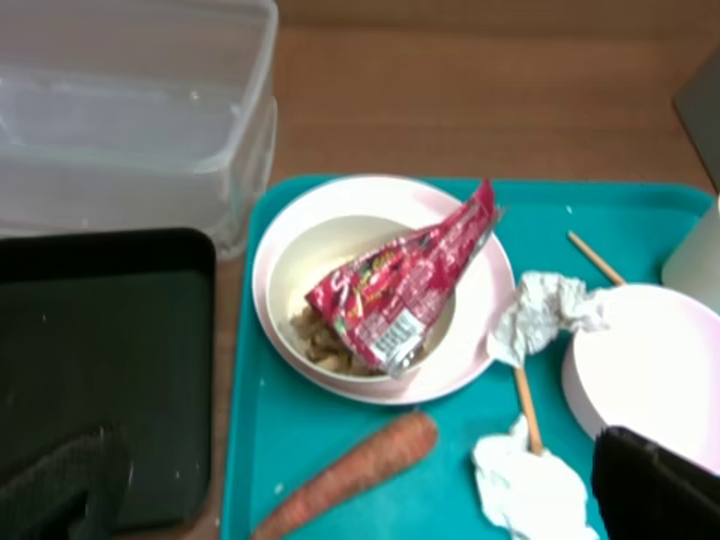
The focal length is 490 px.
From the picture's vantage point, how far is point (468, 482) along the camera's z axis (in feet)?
0.972

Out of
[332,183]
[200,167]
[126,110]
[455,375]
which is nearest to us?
[200,167]

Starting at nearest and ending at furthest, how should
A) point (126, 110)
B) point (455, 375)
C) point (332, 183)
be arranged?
point (455, 375)
point (332, 183)
point (126, 110)

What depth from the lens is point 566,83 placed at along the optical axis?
519 mm

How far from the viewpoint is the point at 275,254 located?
1.145 ft

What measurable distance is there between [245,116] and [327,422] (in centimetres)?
19.9

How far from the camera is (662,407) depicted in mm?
323

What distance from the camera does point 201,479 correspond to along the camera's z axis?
28.5 centimetres

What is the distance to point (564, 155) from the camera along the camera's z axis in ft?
1.506

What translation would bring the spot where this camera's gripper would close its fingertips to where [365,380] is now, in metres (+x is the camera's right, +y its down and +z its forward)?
(0.003, 0.028, 0.180)

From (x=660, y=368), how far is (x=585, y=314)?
0.099 m

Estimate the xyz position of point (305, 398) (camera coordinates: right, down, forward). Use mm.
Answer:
(-36, 83, 317)

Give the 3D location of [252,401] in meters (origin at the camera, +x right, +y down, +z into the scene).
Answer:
(-0.068, 0.083, 0.308)

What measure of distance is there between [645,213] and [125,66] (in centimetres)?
48.8

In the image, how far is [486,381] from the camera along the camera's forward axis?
331mm

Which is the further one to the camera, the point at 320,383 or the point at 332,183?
the point at 332,183

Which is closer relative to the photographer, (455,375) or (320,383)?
(320,383)

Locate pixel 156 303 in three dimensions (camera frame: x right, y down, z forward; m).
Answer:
(-0.143, 0.024, 0.343)

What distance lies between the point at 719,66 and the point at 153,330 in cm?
54.5

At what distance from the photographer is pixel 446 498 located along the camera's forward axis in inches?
11.43

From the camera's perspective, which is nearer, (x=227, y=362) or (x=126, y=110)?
(x=227, y=362)

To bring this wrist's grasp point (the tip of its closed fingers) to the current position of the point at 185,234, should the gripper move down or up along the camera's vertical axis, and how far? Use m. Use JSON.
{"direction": "up", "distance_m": 0.058}

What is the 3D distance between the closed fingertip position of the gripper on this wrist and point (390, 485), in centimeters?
22.0

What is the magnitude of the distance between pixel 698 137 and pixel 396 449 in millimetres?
431

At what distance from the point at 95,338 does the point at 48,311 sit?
0.136ft

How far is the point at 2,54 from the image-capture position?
44.1 centimetres

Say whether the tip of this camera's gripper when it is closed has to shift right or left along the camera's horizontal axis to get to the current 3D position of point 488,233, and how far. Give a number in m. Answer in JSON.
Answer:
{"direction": "right", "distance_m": 0.078}
